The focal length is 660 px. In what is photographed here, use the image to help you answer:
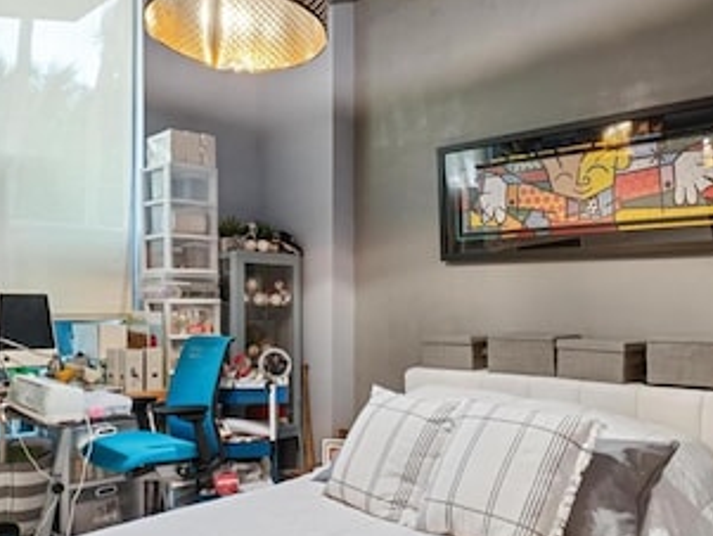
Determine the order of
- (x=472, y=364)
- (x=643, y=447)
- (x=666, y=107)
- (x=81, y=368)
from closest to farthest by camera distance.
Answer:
(x=643, y=447) < (x=666, y=107) < (x=472, y=364) < (x=81, y=368)

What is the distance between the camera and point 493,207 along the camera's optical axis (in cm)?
330

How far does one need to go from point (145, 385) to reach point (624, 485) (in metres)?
2.74

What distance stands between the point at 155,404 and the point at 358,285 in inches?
53.3

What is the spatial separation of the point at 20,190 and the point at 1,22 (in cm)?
92

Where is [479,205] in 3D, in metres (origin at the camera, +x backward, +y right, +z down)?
(-3.37, 0.64, -0.32)

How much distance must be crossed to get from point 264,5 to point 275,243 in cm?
239

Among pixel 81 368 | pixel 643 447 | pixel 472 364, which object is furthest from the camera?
pixel 81 368

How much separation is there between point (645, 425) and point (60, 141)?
3.52 m

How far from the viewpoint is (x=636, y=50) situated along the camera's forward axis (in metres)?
2.86

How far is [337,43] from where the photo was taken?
13.8 feet

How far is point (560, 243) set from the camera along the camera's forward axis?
3.03m

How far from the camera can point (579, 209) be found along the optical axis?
2.96 meters

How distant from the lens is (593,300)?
116 inches

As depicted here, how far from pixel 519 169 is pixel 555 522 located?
1842mm

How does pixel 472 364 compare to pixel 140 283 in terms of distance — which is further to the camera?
pixel 140 283

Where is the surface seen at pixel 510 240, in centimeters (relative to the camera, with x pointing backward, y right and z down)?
(-322, 77, -13)

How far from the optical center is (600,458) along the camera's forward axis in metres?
1.94

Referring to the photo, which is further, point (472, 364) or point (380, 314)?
point (380, 314)

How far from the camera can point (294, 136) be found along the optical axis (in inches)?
177

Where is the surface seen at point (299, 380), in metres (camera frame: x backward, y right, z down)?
(-4.25, -0.35, 0.72)

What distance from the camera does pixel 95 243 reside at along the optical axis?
13.6ft

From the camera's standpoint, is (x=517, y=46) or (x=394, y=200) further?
(x=394, y=200)
